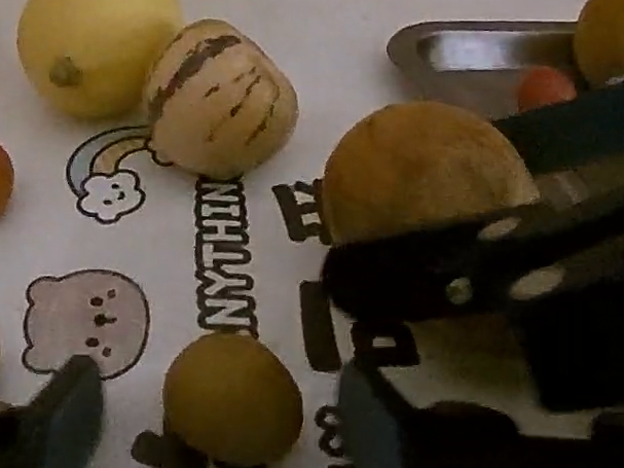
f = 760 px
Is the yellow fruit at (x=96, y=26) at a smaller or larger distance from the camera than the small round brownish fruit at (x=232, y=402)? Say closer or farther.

Farther

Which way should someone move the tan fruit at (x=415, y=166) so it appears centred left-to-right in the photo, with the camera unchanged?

Left

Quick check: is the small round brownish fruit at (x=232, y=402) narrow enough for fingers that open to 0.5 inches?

No

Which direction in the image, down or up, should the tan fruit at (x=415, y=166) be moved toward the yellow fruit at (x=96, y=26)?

Up

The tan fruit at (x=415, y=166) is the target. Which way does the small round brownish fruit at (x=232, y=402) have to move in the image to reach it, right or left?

Right

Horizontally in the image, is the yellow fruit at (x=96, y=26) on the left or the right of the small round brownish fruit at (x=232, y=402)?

Left

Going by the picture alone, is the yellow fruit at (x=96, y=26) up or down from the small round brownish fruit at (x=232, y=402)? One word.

Up

